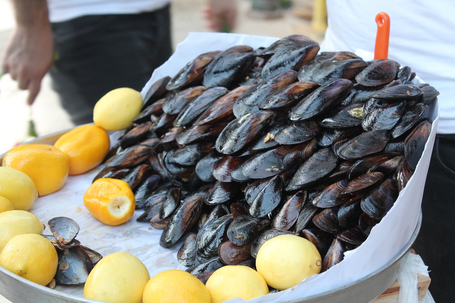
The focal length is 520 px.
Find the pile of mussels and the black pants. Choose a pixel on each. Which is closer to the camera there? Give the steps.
Pile of mussels: at (273, 149), depth ≈ 58.5 cm
Black pants: at (107, 57), depth ≈ 121.9 cm
Comparison: 58.5 < 121.9
Closer: pile of mussels
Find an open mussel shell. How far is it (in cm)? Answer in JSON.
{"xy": [321, 100], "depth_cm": 56.6}
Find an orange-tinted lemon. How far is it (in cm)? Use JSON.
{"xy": [84, 147], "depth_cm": 75.2}
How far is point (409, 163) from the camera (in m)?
0.51
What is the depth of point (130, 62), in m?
1.24
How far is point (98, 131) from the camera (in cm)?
77.7
